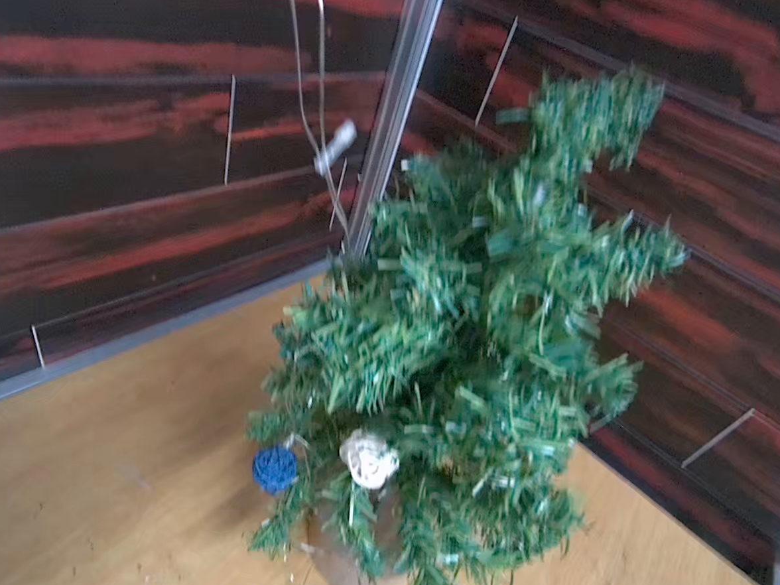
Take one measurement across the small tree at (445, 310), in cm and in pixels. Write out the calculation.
Actual size ≈ 15.7 cm
Edges: (332, 268), (634, 381)
Size in pixels = sqrt((634 - 332)^2 + (381 - 268)^2) = 322 px
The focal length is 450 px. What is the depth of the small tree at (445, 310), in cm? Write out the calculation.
Depth = focal length * actual size / size in pixels = 450 * 15.7 / 322 = 21.9 cm
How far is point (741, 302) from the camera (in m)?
0.48
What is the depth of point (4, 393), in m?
0.45
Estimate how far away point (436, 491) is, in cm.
24.3
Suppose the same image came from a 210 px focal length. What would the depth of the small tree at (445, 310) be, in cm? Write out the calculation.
Depth = focal length * actual size / size in pixels = 210 * 15.7 / 322 = 10.2 cm
